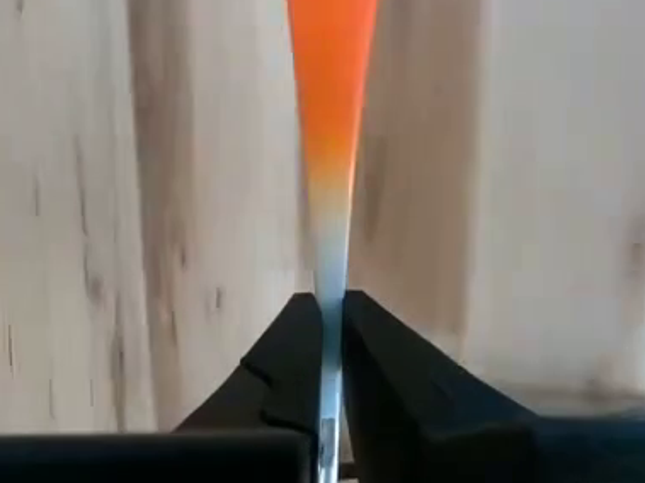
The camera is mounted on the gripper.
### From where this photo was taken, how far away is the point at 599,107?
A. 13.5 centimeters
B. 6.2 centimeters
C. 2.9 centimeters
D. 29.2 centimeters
A. 13.5 centimeters

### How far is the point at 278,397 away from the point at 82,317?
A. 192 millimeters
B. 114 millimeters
B. 114 millimeters

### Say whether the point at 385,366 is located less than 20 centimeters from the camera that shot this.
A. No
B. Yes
B. Yes

